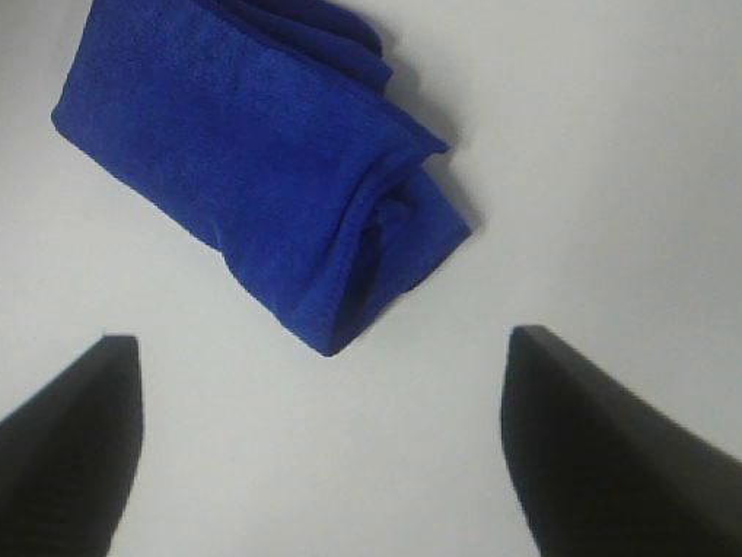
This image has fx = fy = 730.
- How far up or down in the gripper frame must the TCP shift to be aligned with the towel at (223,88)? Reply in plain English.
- Offset is 8 mm up.
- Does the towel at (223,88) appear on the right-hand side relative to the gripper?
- No.
